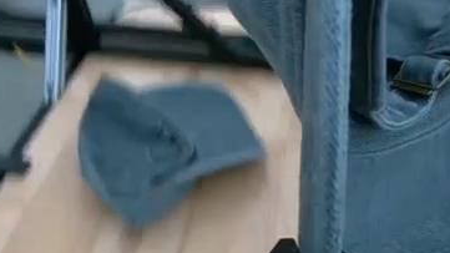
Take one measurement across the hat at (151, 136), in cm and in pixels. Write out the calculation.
Real size ≈ 21.1 cm
Edges: (83, 177), (225, 92)
Size in pixels = √((225 − 83)² + (177 − 92)²) = 165 px
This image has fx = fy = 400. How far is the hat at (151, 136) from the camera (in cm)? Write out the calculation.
Depth = focal length × real size / size in pixels = 400 × 21.1 / 165 = 51.2 cm
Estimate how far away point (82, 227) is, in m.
0.439
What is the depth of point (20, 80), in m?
0.590
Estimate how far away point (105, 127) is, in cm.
49.5
